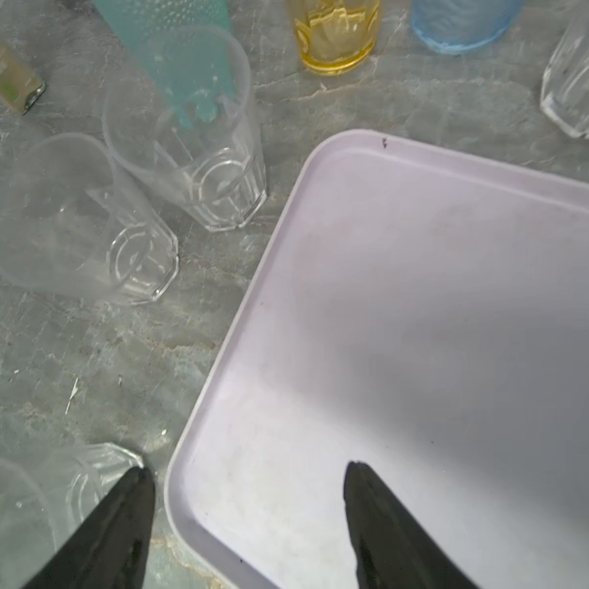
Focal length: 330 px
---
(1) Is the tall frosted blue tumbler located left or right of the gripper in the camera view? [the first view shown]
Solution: Right.
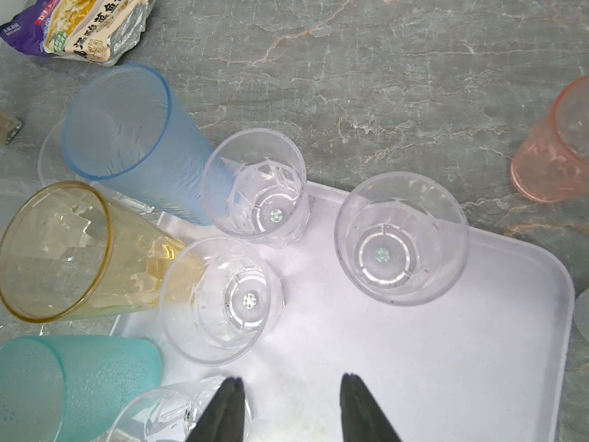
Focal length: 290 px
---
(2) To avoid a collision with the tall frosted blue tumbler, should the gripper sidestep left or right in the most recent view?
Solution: Right.
